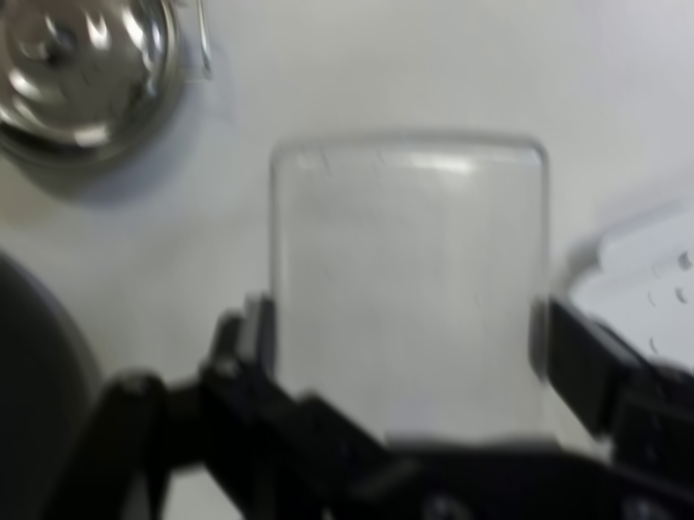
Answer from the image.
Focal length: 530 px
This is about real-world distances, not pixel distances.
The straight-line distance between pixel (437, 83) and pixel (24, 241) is 22 centimetres.
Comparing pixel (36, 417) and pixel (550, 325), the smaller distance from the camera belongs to pixel (550, 325).
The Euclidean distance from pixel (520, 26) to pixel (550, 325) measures 16 centimetres.
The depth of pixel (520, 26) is 25 centimetres.
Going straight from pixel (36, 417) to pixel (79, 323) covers 7 centimetres.
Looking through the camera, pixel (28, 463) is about 19 centimetres away.
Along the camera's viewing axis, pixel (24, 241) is 26 centimetres out.
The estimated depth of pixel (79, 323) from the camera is 27 centimetres.
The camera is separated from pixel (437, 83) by 25 centimetres.
